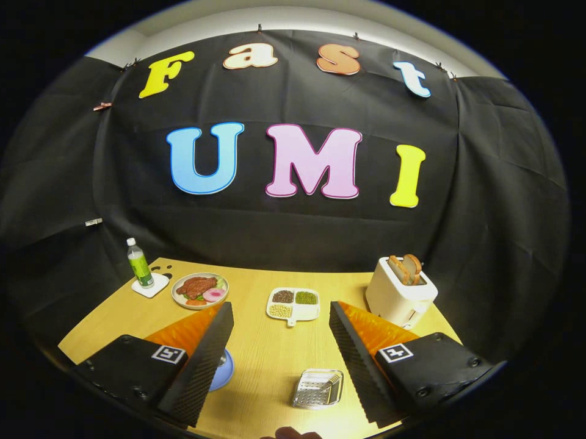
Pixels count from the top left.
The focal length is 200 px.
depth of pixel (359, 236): 81.6 centimeters
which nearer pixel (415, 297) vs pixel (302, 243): Pixel (415, 297)
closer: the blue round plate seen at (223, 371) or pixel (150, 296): The blue round plate seen at (223, 371)
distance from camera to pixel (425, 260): 89.1 centimeters
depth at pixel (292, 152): 71.2 centimeters
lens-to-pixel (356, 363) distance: 7.4 centimeters
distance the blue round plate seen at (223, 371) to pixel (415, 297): 45.4 centimeters
